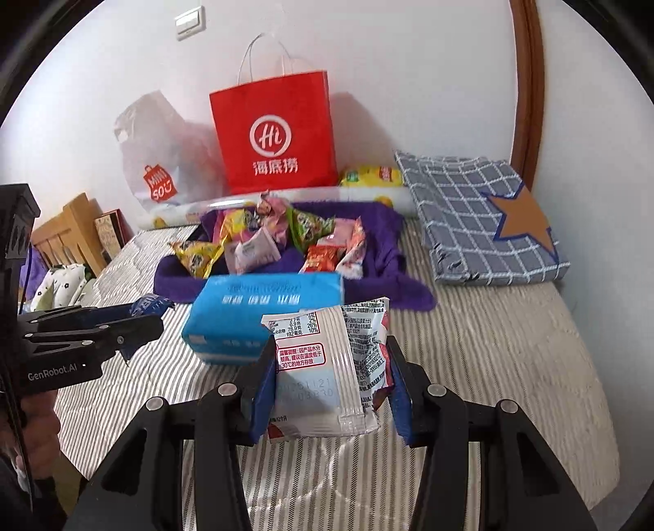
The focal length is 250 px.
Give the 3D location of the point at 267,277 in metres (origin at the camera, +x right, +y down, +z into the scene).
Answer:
(-0.067, -0.001, 0.255)

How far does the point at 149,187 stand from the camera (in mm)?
455

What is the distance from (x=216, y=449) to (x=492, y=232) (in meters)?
0.428

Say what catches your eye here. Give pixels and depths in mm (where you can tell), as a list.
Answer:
- checked fabric bag [469, 220]: 357 mm
- white plastic bag [163, 155]: 394 mm
- light blue box [266, 310]
- red paper bag [274, 135]: 410 mm
- white snack packet [327, 367]: 98 mm

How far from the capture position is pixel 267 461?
0.168 m

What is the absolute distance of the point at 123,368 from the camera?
0.229 meters

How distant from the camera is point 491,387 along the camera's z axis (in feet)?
0.654

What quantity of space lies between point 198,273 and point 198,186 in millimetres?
264

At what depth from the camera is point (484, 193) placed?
397mm

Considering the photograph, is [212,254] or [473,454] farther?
[212,254]

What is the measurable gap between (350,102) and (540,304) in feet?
1.738

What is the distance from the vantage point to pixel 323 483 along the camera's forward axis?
0.154m

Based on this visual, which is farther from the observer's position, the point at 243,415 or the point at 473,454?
the point at 473,454

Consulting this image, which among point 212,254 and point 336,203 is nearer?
point 212,254

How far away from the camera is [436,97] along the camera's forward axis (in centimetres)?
41.9

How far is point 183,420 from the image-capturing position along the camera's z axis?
62 mm

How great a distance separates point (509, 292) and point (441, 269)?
12.0cm

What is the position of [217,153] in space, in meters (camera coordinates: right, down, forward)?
(-0.271, -0.295, 0.501)
